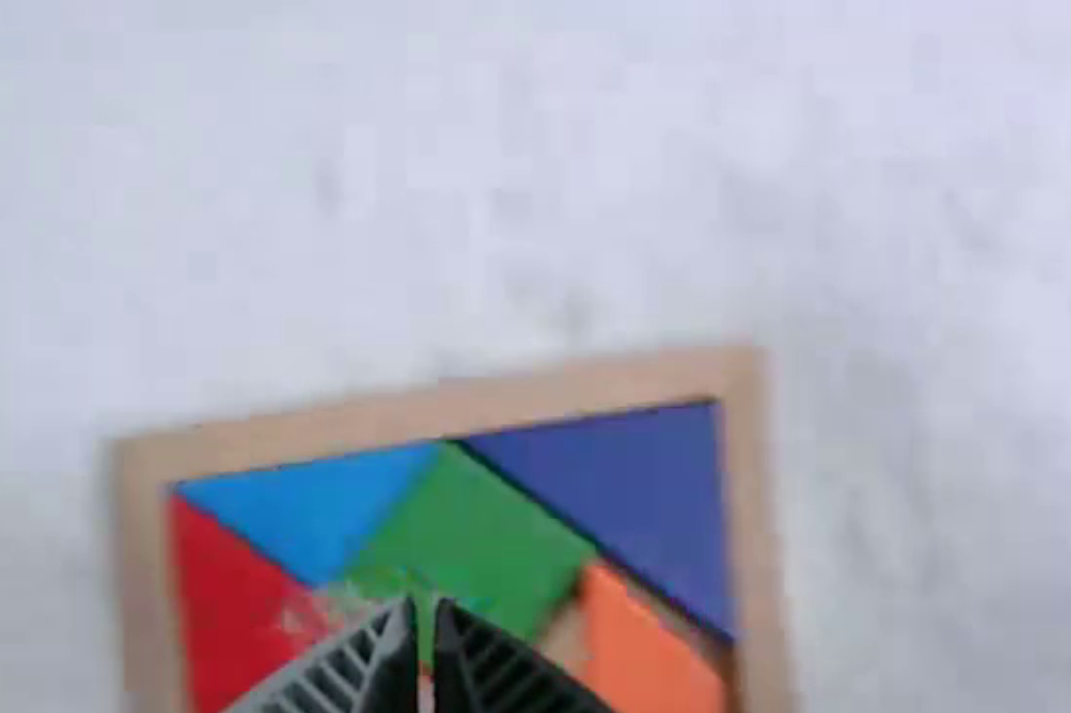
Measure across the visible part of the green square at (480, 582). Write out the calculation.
True span ≈ 3.5 cm
Endpoints: (390, 514), (541, 628)
Span in the image = sqrt((541 - 390)^2 + (628 - 514)^2) = 189 px
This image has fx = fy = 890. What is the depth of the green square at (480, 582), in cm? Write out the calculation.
Depth = focal length * true span / span in the image = 890 * 3.5 / 189 = 16.5 cm
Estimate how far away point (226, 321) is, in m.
0.167
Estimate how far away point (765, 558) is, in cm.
17.3
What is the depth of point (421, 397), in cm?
16.2
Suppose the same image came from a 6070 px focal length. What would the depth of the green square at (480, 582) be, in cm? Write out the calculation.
Depth = focal length * true span / span in the image = 6070 * 3.5 / 189 = 112.4 cm
